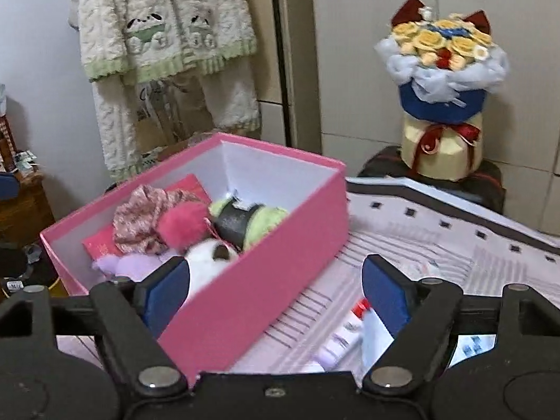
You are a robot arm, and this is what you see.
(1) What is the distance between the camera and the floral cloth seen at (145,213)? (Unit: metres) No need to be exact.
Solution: 0.42 metres, roughly.
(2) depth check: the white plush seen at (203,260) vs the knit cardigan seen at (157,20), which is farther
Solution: The more distant is the knit cardigan.
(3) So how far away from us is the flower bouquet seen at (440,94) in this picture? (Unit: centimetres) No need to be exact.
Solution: Approximately 69 centimetres.
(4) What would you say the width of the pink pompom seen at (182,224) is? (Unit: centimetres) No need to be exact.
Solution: Just about 6 centimetres.
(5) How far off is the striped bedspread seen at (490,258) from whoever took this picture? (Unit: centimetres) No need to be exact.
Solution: About 44 centimetres from the camera.
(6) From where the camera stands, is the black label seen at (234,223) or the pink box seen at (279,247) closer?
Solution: The closer one is the pink box.
